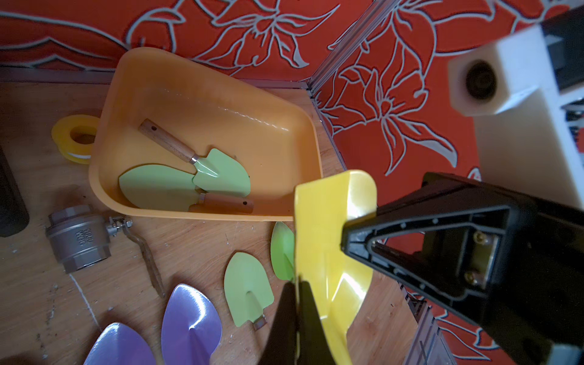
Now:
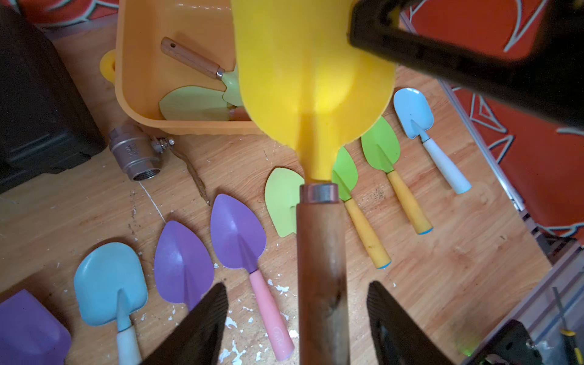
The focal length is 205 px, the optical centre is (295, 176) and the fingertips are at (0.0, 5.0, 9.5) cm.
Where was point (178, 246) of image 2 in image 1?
[118, 357]
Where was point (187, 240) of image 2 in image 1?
[131, 347]
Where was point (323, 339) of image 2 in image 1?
out of view
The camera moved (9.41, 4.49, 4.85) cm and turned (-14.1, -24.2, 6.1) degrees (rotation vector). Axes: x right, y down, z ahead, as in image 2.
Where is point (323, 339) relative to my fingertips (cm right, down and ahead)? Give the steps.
Match in image 1: out of view, so can't triangulate
Estimated depth ≈ 8.7 cm
Right of the camera ≈ 1.2 cm
Down from the camera ≈ 6.5 cm
Offset = (right, down, depth) − fingertips = (1.2, 6.5, 8.7) − (0.0, 5.0, 9.5) = (1.2, 1.5, -0.8) cm
If I closed now, would that point be between the fingertips? yes
